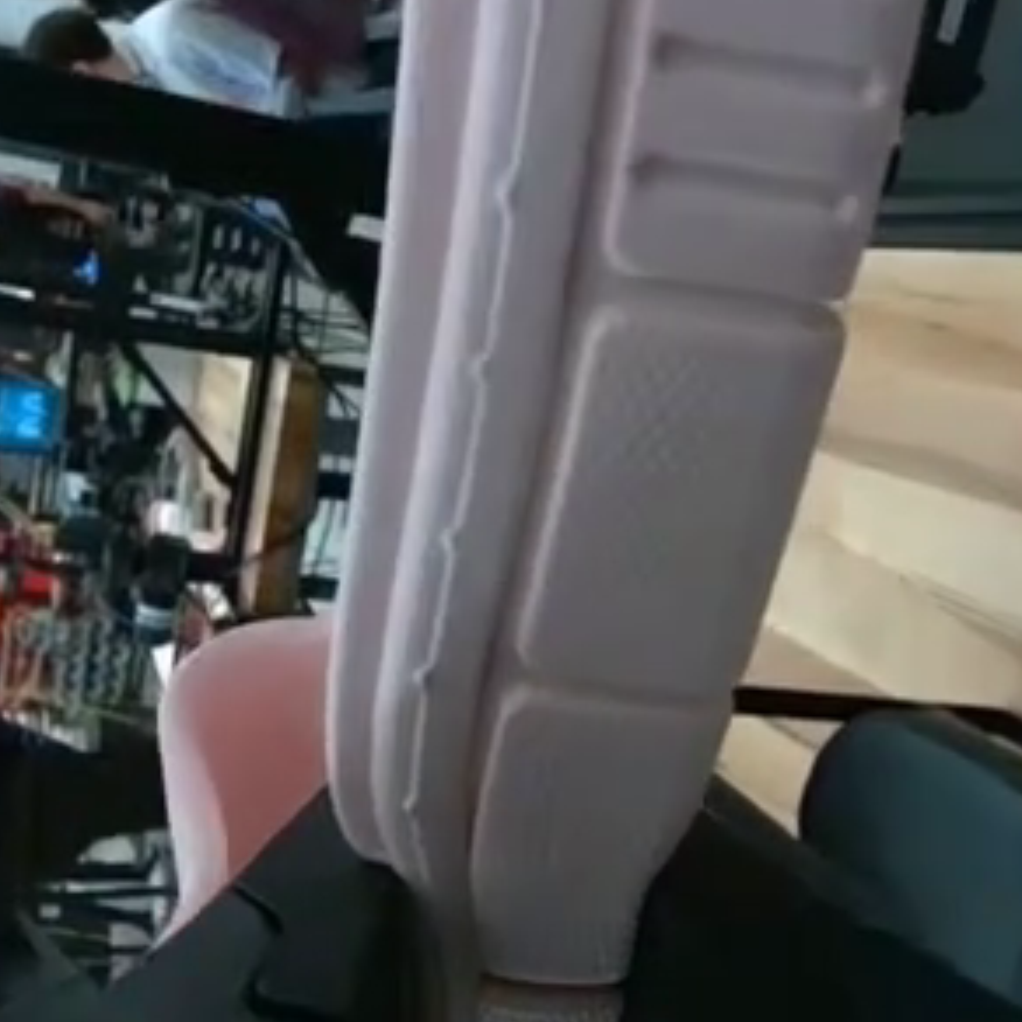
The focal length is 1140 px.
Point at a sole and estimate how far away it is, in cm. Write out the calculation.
Position in the image: (624, 460)
Edge pixels: (347, 563), (765, 610)
Size in the image = √((765 − 347)² + (610 − 563)²) = 421 px
True size ≈ 2.7 cm
Distance = focal length × true size / size in the image = 1140 × 2.7 / 421 = 7.3 cm
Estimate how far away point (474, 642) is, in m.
0.074
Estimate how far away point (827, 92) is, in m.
0.060
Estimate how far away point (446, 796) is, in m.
0.078
